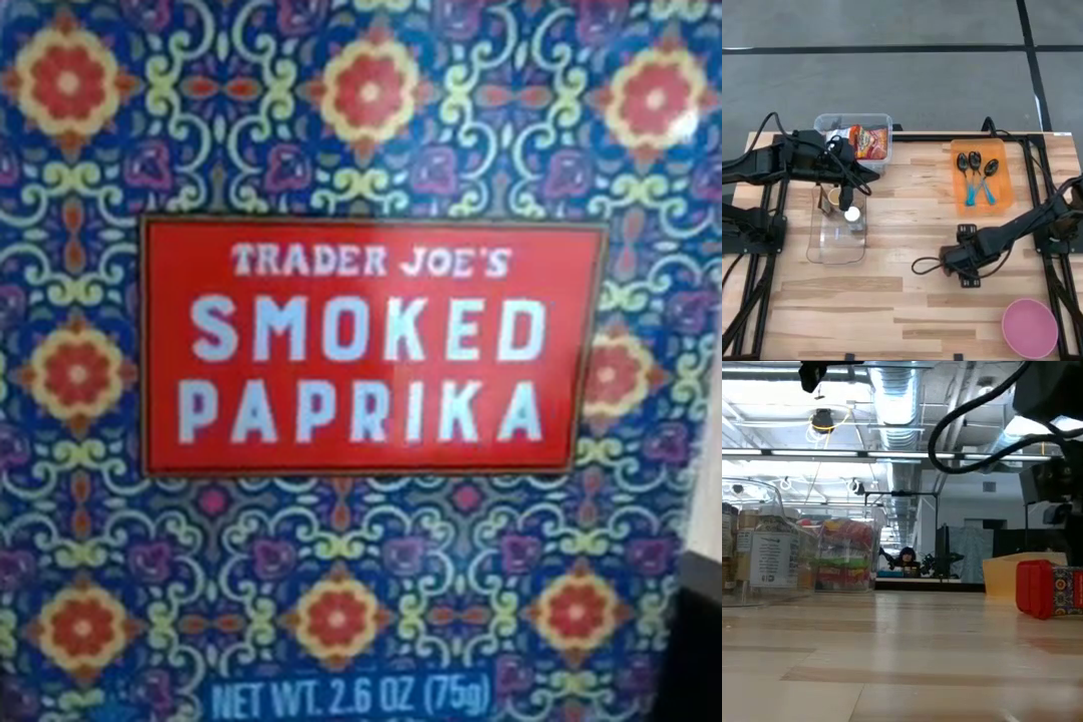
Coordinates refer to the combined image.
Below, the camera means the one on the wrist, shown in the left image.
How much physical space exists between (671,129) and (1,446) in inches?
2.27

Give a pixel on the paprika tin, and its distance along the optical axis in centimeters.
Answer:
(354, 365), 6.4 centimeters

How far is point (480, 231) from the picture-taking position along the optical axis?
6.5 cm

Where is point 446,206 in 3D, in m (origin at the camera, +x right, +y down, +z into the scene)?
(0.006, -0.012, 0.064)

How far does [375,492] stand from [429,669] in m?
0.017

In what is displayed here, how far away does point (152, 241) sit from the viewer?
5.9 cm

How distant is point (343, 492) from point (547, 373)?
0.75 inches

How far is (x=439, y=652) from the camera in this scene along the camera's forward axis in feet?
0.232

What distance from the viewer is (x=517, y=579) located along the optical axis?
0.071 metres

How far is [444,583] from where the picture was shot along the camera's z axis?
7.0 cm

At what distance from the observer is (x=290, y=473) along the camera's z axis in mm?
65

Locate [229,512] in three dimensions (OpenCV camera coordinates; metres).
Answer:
(-0.011, 0.013, 0.064)

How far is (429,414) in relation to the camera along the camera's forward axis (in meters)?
0.067

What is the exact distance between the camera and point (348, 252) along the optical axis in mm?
63

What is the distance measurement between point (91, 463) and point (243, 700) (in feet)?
0.082
